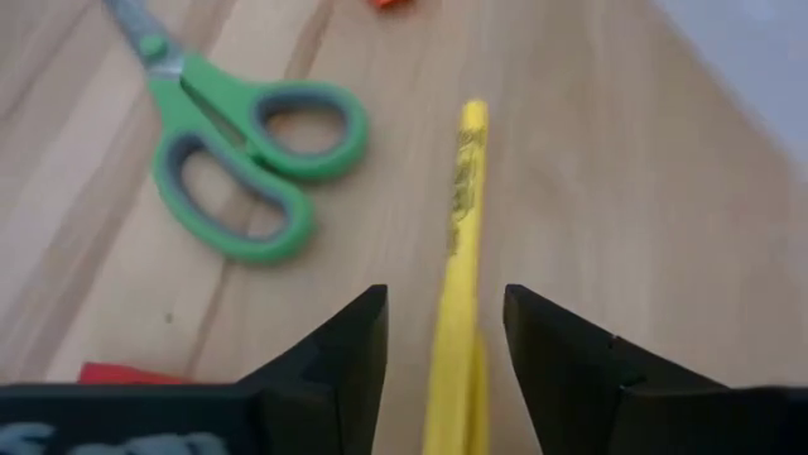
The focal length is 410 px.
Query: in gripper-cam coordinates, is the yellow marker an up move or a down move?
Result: Down, in the camera frame.
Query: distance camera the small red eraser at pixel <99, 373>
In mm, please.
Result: Estimated at 123 millimetres.
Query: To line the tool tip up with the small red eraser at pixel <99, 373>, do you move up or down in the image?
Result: Down, in the camera frame.
